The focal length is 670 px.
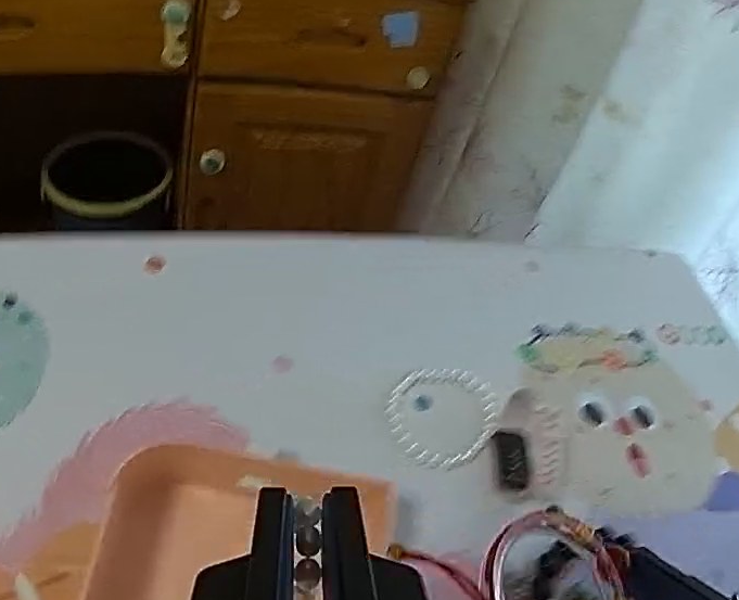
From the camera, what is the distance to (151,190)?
1070mm

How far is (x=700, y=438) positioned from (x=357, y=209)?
0.68 metres

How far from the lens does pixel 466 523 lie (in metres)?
0.37

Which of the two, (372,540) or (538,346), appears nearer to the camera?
(372,540)

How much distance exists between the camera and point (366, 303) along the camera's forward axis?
0.46 meters

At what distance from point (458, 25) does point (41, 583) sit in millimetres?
795

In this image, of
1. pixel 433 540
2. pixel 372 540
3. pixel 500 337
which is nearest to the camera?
pixel 372 540

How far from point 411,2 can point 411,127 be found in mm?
201

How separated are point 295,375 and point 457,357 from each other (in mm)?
113

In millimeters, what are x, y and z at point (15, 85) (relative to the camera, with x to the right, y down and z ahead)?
(-649, -416, 1081)

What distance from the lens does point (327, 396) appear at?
0.40m

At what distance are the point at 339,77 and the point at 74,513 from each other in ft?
2.25

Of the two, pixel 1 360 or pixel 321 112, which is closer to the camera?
pixel 1 360

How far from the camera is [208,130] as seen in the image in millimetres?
866

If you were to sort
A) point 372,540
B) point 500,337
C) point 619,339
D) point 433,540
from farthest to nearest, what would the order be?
point 619,339 → point 500,337 → point 433,540 → point 372,540

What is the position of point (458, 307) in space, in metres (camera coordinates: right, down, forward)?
(0.064, 0.005, 0.481)

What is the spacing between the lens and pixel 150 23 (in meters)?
0.73

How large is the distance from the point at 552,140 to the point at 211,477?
551 mm

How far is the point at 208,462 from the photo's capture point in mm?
313

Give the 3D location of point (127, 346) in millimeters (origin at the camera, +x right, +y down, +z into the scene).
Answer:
(-146, 27, 385)

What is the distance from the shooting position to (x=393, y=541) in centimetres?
34.6

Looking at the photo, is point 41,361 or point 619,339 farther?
point 619,339

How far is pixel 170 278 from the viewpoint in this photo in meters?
0.43
